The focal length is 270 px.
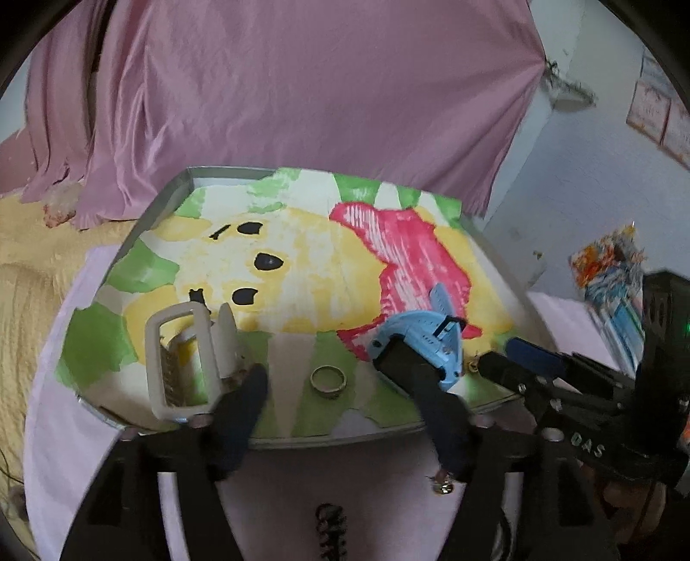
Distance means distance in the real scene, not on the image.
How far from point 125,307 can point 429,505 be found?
21.8 cm

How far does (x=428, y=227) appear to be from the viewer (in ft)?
0.976

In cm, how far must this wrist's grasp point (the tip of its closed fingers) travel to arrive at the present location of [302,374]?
3.1

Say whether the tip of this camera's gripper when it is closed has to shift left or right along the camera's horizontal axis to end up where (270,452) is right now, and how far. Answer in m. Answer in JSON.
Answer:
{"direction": "left", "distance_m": 0.036}

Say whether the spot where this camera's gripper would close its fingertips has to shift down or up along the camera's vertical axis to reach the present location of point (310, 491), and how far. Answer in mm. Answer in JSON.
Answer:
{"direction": "down", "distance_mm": 62}

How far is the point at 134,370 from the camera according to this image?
109mm

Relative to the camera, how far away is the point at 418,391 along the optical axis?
0.320 feet

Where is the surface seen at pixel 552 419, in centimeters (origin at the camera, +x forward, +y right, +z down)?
(8.9, 10.2, 5.8)

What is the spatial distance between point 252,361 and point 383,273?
140 millimetres

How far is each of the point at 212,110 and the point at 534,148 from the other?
139.1 centimetres

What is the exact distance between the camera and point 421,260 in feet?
0.876

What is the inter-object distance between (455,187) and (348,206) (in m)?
0.905

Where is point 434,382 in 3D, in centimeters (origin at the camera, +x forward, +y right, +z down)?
(9.8, 3.7, 3.3)

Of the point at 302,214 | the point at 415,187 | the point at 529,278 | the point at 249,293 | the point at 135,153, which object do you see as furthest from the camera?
the point at 529,278

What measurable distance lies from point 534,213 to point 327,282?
50.10 inches

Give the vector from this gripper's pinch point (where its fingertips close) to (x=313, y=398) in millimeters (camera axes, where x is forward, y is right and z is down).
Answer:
(11, -15, 20)

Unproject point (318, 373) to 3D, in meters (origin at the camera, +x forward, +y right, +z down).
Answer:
(0.151, -0.014, 0.043)

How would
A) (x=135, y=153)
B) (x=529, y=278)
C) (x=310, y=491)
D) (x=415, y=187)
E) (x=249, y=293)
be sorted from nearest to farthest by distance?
(x=310, y=491) < (x=249, y=293) < (x=135, y=153) < (x=415, y=187) < (x=529, y=278)

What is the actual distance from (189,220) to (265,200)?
0.263ft

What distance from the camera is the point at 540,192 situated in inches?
36.25

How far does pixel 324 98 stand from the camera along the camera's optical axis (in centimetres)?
64.2

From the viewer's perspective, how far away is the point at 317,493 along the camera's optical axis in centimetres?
10.8

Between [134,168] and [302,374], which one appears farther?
[134,168]

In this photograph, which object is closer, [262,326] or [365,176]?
[262,326]

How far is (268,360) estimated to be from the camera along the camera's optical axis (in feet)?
0.490

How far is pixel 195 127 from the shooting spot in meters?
0.559
